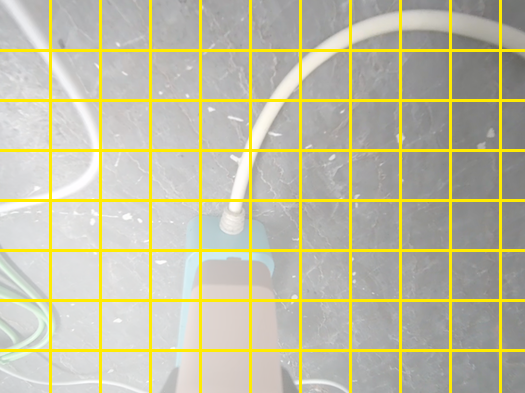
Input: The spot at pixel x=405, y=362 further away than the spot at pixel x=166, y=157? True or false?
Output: True.
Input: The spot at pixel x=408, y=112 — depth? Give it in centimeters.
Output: 16.6cm.
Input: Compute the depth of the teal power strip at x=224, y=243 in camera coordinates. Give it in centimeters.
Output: 15.4cm.
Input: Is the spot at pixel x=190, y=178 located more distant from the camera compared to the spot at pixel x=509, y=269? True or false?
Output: False.
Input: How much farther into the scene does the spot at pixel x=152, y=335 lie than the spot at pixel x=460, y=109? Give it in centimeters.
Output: 3.9cm.
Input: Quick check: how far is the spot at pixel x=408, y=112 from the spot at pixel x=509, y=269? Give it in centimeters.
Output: 16.8cm.
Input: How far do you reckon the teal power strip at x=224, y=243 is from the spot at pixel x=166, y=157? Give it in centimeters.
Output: 5.2cm.
